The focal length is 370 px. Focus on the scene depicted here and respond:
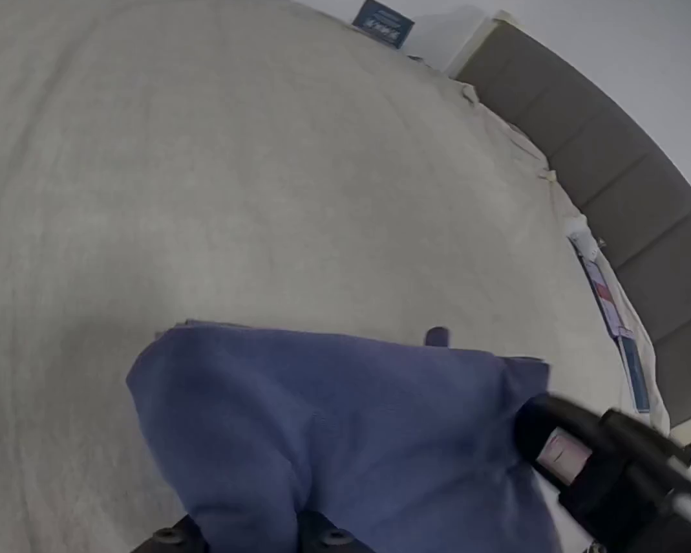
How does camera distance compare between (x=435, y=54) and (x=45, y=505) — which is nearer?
(x=45, y=505)

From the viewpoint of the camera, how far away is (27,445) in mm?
82

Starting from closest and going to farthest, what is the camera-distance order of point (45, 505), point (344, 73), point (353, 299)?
1. point (45, 505)
2. point (353, 299)
3. point (344, 73)

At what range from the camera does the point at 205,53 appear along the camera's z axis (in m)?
0.320

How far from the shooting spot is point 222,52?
0.342 m

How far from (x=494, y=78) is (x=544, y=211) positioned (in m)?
0.575

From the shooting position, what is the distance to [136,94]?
22.4 centimetres

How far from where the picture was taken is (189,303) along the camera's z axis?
0.153 meters

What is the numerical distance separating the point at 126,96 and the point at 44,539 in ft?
0.896

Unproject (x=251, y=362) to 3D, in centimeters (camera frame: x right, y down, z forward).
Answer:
(-3.0, 2.8, 11.4)

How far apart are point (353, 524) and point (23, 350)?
146mm

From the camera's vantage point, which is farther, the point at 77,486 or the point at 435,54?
the point at 435,54

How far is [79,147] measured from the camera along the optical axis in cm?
16.8

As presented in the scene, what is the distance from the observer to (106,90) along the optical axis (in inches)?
8.33

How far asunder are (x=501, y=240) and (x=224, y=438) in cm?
39.5

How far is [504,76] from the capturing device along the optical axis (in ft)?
3.054

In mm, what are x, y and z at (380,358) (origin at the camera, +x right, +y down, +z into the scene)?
(14, 32, 143)

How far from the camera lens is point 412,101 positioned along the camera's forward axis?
565 mm

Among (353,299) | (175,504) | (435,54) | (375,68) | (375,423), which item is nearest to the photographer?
(175,504)

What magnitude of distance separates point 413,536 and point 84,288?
0.584 feet

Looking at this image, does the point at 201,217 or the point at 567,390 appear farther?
the point at 567,390

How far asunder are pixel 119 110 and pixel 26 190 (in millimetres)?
97

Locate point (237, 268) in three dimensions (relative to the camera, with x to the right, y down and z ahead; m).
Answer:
(-0.054, -0.005, 0.180)
